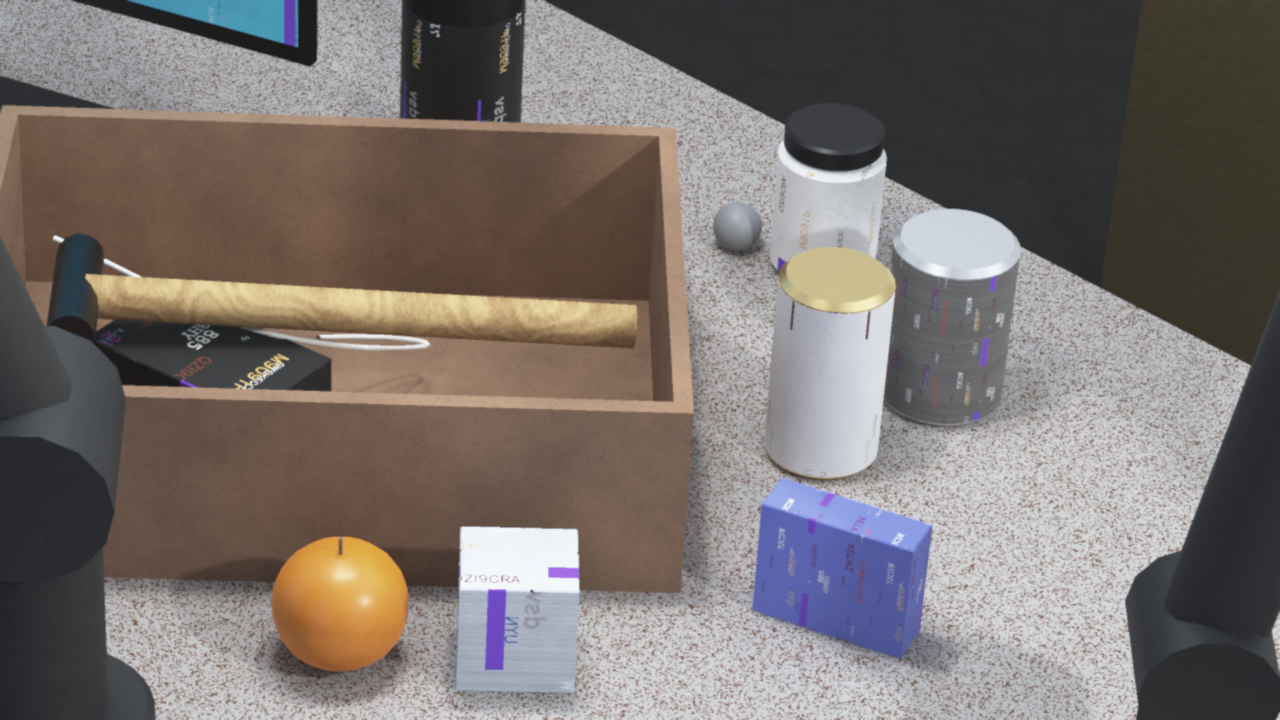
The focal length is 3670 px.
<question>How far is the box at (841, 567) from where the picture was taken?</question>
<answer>1.96 metres</answer>
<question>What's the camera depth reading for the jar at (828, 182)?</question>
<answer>2.23 metres</answer>
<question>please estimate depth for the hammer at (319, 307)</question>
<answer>2.04 metres</answer>
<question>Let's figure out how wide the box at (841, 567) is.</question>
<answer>0.09 metres</answer>
